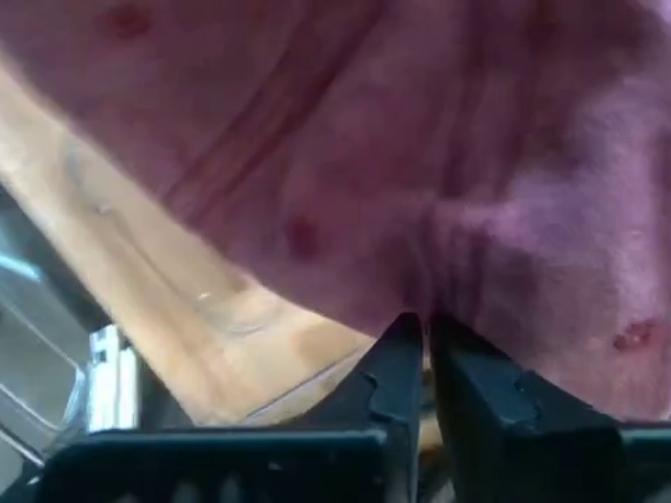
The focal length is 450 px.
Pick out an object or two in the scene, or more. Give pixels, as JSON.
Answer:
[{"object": "maroon hat", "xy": [492, 166]}]

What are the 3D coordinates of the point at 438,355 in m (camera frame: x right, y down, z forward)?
(0.021, 0.021, 0.091)

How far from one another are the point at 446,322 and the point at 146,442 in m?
0.071

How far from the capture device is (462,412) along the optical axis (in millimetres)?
76

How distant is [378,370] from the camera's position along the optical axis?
0.072 m

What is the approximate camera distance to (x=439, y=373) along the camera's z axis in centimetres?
9.2

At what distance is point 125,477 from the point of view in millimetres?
36

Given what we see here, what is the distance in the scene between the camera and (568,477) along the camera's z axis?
42mm

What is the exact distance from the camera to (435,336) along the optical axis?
0.093m

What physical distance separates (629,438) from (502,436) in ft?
0.088

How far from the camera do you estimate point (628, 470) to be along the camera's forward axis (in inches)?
1.29

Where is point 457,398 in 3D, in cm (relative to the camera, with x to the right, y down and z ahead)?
(2.2, 2.6, 7.8)

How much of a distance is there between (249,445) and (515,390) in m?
0.045

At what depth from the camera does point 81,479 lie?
0.037m
